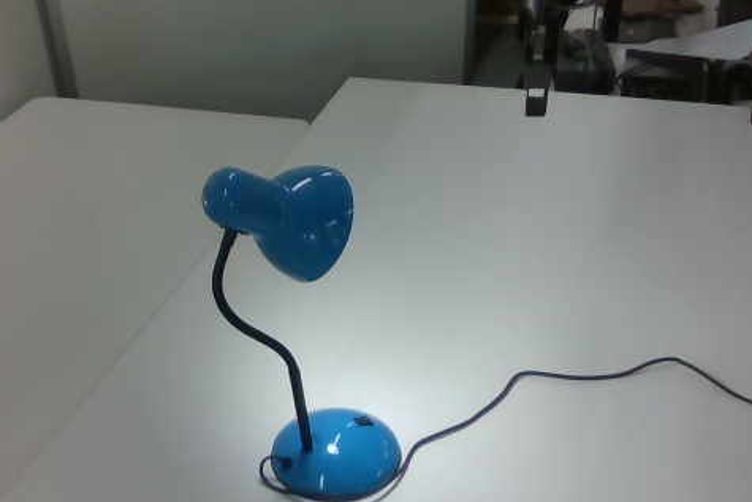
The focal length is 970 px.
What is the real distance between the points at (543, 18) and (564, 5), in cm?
2.2
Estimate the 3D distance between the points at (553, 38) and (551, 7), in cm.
4.3
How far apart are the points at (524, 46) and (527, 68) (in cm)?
3.9
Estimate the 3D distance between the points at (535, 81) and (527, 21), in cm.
6.4
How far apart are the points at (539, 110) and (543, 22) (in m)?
0.109
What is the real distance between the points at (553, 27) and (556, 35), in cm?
0.9
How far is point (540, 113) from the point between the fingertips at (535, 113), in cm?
1.6
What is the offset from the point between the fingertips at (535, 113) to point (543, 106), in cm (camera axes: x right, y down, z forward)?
0.5, -0.3, -1.5
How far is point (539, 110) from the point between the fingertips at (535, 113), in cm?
1.8
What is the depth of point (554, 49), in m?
0.999
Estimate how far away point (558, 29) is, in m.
0.985
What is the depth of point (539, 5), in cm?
95.6
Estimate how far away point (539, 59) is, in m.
0.966
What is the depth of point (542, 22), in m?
0.966
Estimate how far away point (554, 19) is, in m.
1.005
